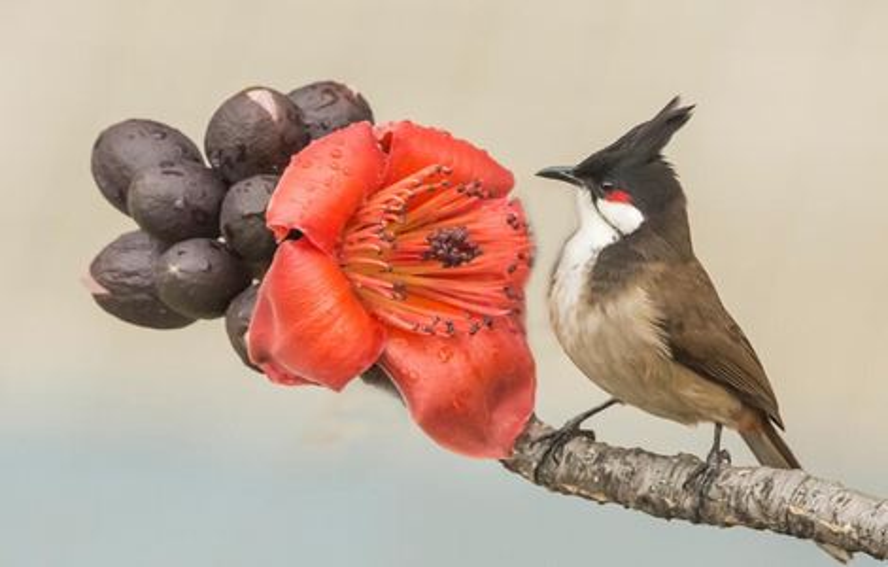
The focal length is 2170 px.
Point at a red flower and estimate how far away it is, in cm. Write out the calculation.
Position in the image: (401, 280)
Edge pixels: (318, 140), (507, 454)
Size in the image = √((507 - 318)² + (454 - 140)²) = 366 px
True size ≈ 12.9 cm
Distance = focal length · true size / size in the image = 2170 · 12.9 / 366 = 76.5 cm
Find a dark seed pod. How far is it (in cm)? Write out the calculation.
Position in the image: (136, 155)
Edge pixels: (93, 174), (184, 135)
Size in the image = √((184 - 93)² + (174 - 135)²) = 99 px
True size ≈ 3.6 cm
Distance = focal length · true size / size in the image = 2170 · 3.6 / 99 = 78.9 cm
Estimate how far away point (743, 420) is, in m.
0.963
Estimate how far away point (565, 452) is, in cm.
82.1
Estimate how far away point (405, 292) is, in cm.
78.8
